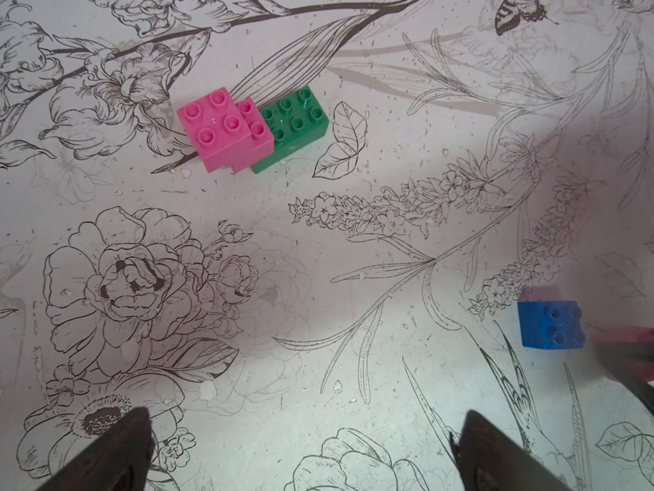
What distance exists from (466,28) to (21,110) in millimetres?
364

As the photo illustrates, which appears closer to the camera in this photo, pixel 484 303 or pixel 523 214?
pixel 484 303

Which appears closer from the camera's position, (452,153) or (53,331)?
(53,331)

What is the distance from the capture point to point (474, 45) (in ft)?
0.950

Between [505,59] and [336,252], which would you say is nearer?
[336,252]

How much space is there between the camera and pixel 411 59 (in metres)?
0.275

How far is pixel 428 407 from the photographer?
224 millimetres

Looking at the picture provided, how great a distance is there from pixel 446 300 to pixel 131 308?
22.4cm

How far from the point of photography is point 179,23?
0.242 metres

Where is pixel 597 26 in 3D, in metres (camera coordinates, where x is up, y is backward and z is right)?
(0.195, -0.319, 0.256)

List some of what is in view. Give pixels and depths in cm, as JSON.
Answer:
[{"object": "green brick", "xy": [297, 119], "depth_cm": 22.2}, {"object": "lone blue brick", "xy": [549, 324], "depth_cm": 23.2}]

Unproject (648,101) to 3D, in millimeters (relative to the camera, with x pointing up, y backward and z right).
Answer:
(125, -314, 297)

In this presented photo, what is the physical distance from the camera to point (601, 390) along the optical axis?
0.825ft

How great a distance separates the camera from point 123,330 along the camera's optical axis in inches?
7.73

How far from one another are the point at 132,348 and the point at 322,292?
0.431 feet

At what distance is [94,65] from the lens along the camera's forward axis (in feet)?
0.735

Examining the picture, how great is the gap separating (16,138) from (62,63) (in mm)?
62

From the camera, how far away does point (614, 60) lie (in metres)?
0.315
